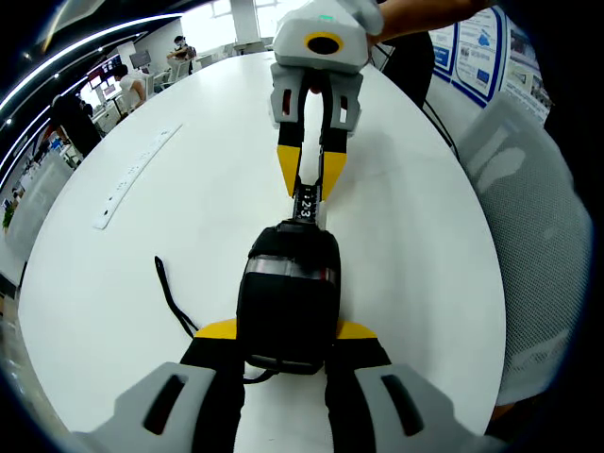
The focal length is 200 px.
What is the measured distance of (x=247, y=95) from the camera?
0.438 m

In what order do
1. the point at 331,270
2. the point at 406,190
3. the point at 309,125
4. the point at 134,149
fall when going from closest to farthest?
the point at 331,270
the point at 406,190
the point at 309,125
the point at 134,149

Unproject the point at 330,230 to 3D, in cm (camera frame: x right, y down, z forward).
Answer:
(3.6, -0.1, 19.8)

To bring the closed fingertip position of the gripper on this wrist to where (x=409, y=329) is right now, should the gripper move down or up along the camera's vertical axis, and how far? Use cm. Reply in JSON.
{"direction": "down", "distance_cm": 2.8}

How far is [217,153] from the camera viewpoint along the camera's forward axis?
0.938 ft

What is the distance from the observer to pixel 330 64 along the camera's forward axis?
13.1 cm

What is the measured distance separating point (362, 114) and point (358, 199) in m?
0.245

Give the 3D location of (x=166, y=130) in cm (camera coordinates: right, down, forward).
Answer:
(-32.4, -25.5, 37.9)

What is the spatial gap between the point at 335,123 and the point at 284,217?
109mm

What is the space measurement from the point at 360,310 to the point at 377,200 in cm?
12.7

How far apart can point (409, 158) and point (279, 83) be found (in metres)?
0.225

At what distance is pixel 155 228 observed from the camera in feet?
0.697

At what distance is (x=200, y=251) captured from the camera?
0.192 metres

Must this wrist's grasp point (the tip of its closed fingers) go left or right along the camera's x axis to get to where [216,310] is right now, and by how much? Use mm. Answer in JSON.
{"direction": "left", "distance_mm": 74}

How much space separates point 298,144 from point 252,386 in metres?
0.211

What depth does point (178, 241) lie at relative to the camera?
20.1 cm

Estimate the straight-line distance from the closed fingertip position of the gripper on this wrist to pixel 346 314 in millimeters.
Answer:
57

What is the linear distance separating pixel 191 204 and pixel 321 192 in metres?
0.164

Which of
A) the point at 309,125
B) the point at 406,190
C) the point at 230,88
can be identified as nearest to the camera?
the point at 406,190

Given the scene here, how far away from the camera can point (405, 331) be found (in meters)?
0.140

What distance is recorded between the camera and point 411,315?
147mm

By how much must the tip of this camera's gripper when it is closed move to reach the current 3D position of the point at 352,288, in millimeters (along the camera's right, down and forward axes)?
(47, -9, 50)

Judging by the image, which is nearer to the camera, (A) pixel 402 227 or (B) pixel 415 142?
(A) pixel 402 227

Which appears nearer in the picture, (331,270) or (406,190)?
(331,270)

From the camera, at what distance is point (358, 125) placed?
312 millimetres

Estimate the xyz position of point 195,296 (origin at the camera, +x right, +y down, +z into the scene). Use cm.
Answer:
(-9.4, 6.2, 16.6)

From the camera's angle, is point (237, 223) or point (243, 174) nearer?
point (237, 223)
